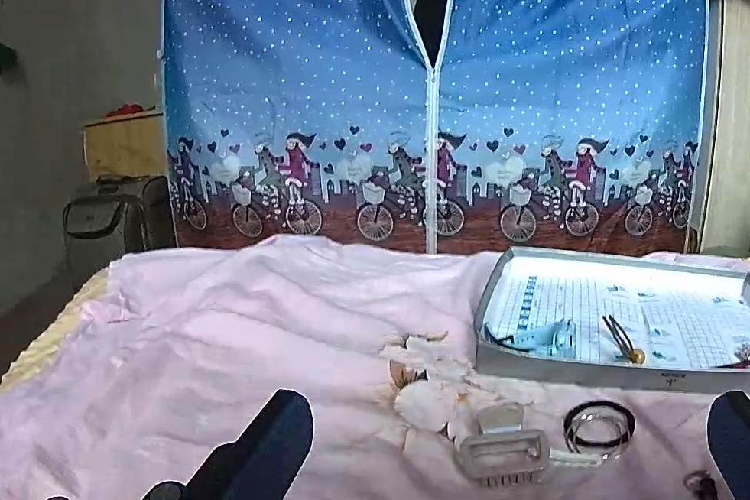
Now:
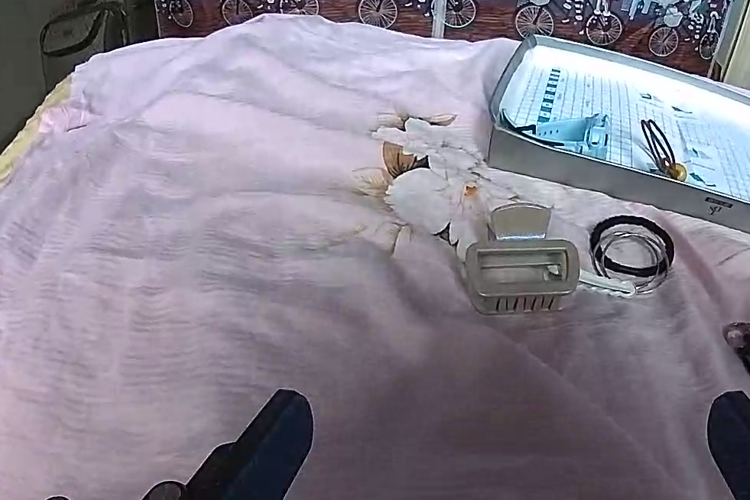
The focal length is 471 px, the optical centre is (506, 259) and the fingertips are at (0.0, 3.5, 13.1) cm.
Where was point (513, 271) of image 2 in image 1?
[499, 456]
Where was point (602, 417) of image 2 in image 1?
out of view
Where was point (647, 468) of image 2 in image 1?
out of view
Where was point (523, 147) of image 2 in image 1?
[503, 356]
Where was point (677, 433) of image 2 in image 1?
out of view
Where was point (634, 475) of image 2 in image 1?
out of view
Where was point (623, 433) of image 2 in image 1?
out of view
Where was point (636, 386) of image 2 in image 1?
out of view
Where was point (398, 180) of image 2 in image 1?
[404, 391]
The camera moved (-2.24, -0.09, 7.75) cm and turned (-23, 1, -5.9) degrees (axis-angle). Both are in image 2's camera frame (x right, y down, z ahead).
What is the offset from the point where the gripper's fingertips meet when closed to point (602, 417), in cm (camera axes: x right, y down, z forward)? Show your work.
In image 1: out of view, so can't triangulate
Estimated depth ≈ 18.2 cm
Right of the camera ≈ 3.9 cm
Down from the camera ≈ 6.4 cm
Offset = (right, down, depth) − fingertips = (3.9, 6.4, 18.2) − (0.0, 3.5, 13.1) = (3.9, 2.9, 5.1) cm
Would closing now pinch that exact spot? no
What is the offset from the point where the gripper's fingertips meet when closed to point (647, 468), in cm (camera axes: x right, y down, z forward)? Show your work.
In image 1: out of view, so can't triangulate
Estimated depth ≈ 16.5 cm
Right of the camera ≈ 5.5 cm
Down from the camera ≈ 8.1 cm
Offset = (right, down, depth) − fingertips = (5.5, 8.1, 16.5) − (0.0, 3.5, 13.1) = (5.5, 4.6, 3.4) cm
Would closing now pinch that exact spot? no
